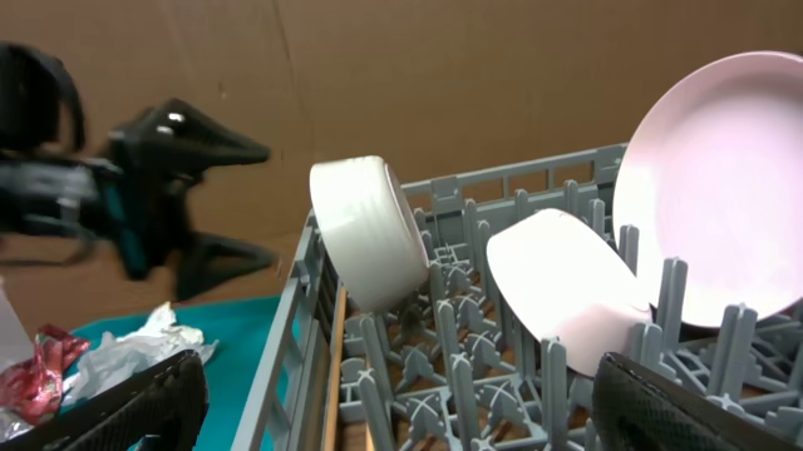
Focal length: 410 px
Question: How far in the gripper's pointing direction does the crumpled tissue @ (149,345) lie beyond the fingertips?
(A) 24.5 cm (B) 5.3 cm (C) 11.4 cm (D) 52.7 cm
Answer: (A) 24.5 cm

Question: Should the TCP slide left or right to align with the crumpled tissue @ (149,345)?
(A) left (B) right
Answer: (A) left

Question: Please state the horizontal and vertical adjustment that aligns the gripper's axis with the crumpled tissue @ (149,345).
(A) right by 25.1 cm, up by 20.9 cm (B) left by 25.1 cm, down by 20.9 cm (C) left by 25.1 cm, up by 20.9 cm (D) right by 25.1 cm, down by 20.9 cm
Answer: (B) left by 25.1 cm, down by 20.9 cm

